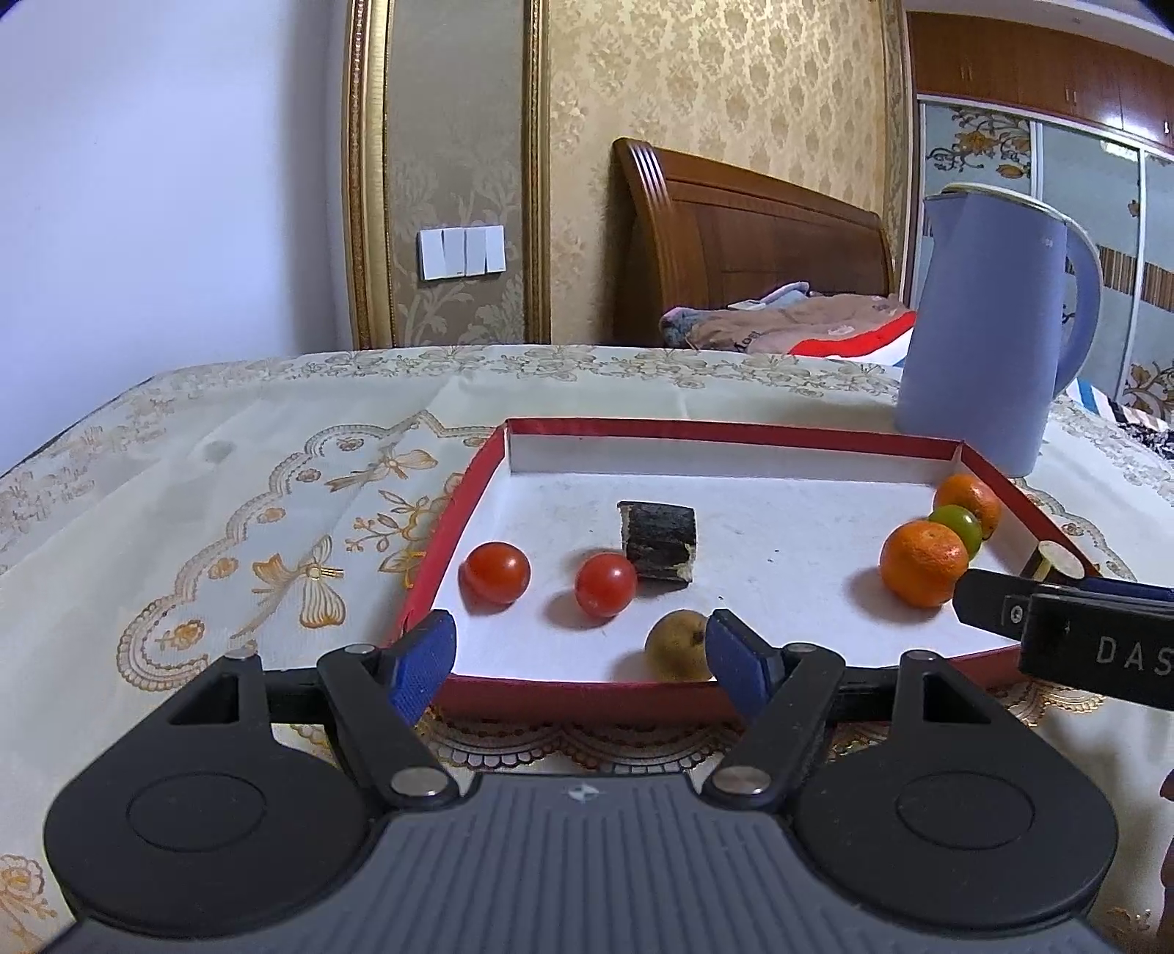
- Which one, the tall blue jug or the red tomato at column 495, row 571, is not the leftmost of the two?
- the tall blue jug
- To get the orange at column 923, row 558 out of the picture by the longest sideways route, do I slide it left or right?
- left
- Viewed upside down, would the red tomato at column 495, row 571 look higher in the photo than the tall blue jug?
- yes
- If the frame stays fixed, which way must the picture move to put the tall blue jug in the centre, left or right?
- left
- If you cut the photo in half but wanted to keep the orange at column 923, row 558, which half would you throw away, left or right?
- left
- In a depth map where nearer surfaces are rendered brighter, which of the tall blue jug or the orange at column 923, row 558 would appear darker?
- the tall blue jug
